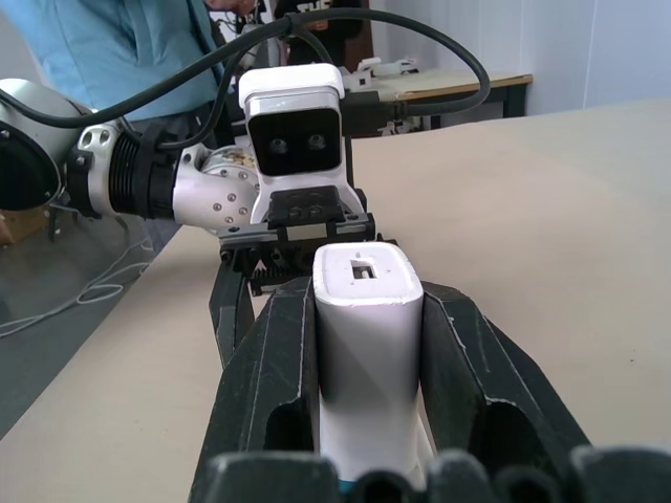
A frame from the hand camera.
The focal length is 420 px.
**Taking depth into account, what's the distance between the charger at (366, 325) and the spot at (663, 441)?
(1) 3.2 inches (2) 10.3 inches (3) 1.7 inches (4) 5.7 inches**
4

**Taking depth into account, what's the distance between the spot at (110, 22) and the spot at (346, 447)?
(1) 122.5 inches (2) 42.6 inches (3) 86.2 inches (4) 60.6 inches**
2

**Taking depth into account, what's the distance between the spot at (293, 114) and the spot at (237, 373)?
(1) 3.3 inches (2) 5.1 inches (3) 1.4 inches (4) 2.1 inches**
2

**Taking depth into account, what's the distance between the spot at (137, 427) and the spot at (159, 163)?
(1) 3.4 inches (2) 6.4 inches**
2

